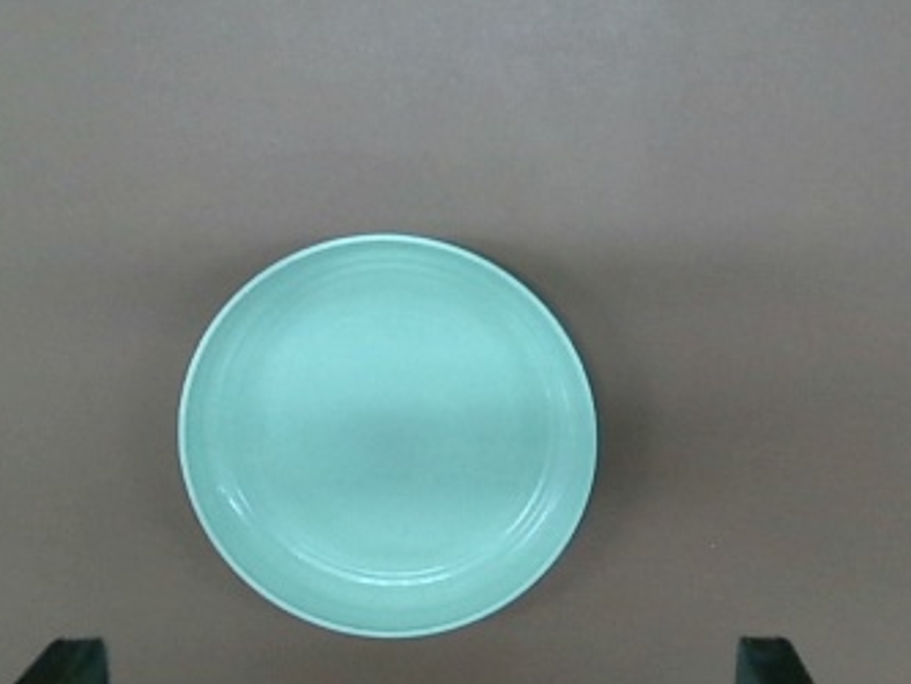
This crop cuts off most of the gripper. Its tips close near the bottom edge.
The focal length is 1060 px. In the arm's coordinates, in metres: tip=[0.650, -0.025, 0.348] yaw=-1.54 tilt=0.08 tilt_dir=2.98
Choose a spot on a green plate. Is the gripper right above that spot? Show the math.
Green plate: at (384, 406)
Where the gripper would land: (481, 274)
Gap right in the picture ≈ -0.049 m
Gap up in the picture ≈ -0.068 m
Picture right, in the arm's axes = (cos(yaw), sin(yaw)) = (cos(-1.54), sin(-1.54)) = (0.031, -1.000)
Picture up, in the arm's axes = (-sin(yaw), cos(yaw)) = (1.000, 0.031)
Move = gap right × picture right + gap up × picture up = -0.049 × (0.031, -1.000) + (-0.068) × (1.000, 0.031) = (-0.070, 0.047) m
Goal = tip + move = (0.650, -0.025) + (-0.070, 0.047) = (0.580, 0.022) m
Length of the move = √((-0.070)² + 0.047²) = 0.084 m
Lined up (within 0.02 m)? 0.084 ≥ 0.02, so no
